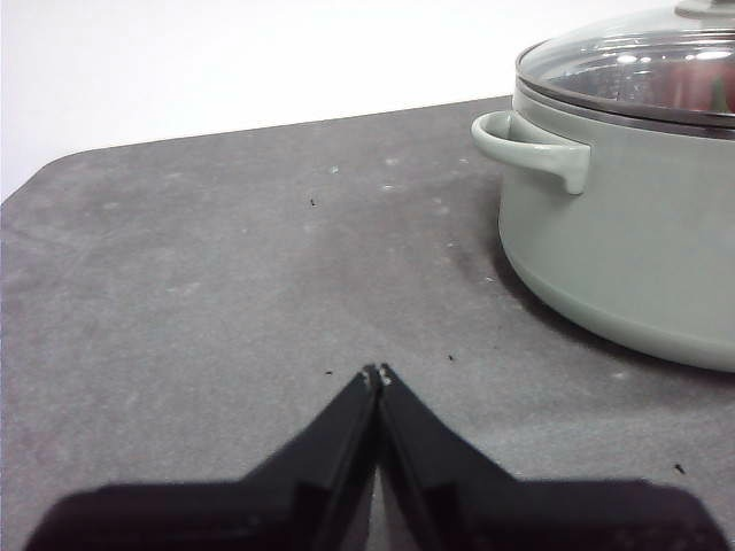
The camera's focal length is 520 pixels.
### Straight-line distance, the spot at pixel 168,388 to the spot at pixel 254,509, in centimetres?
Estimated: 28.4 centimetres.

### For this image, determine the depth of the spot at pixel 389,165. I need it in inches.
It's roughly 23.0 inches from the lens.

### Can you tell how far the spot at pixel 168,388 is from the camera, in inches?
It's about 12.3 inches away.

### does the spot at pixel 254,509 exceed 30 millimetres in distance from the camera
yes

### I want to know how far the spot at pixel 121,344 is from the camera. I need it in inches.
The camera is 13.8 inches from the spot at pixel 121,344.

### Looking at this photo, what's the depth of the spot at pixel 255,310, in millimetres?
About 372 millimetres from the camera.

